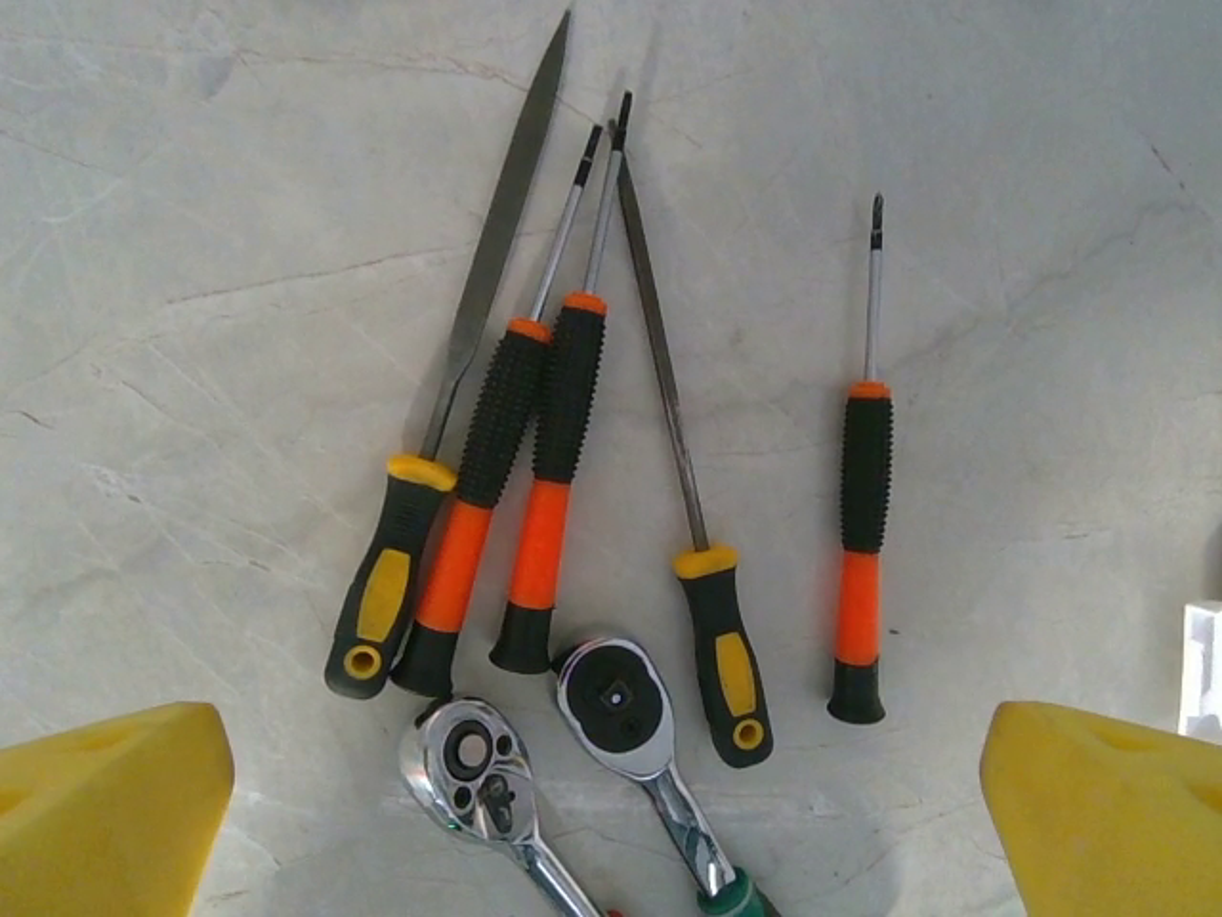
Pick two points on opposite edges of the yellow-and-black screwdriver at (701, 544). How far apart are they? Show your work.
Real size ≈ 16.1 cm
Endpoints: (624, 161), (746, 764)
Size in the image = √((746 − 624)² + (764 − 161)²) = 615 px
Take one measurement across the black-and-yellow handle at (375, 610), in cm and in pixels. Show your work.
Real size ≈ 6.0 cm
Endpoints: (347, 696), (425, 460)
Size in the image = √((425 − 347)² + (696 − 460)²) = 249 px
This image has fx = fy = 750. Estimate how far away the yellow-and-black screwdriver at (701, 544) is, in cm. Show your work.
Distance from the camera = focal length × real size ÷ size in the image = 750 × 16.1 ÷ 615 = 19.6 cm
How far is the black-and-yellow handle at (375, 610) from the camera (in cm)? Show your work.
Distance from the camera = focal length × real size ÷ size in the image = 750 × 6.0 ÷ 249 = 18.1 cm
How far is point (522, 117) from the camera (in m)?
0.183
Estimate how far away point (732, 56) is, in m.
0.192
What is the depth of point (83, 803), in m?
0.068
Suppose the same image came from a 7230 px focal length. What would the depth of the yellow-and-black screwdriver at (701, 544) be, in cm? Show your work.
Distance from the camera = focal length × real size ÷ size in the image = 7230 × 16.1 ÷ 615 = 189.3 cm
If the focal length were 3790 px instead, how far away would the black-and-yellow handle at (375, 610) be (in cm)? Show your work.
Distance from the camera = focal length × real size ÷ size in the image = 3790 × 6.0 ÷ 249 = 91.3 cm
